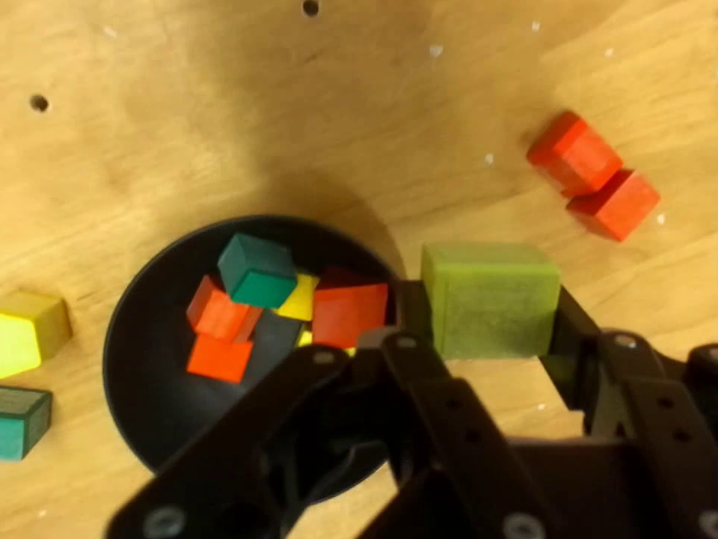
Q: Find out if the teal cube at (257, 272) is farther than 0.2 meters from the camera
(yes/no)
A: yes
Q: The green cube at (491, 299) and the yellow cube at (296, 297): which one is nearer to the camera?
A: the green cube
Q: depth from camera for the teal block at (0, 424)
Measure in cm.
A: 32.0 centimeters
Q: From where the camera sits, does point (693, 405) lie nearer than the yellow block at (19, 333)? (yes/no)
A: yes
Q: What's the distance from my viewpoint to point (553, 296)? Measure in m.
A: 0.149 meters
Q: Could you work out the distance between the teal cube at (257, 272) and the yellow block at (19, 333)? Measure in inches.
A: 5.3 inches
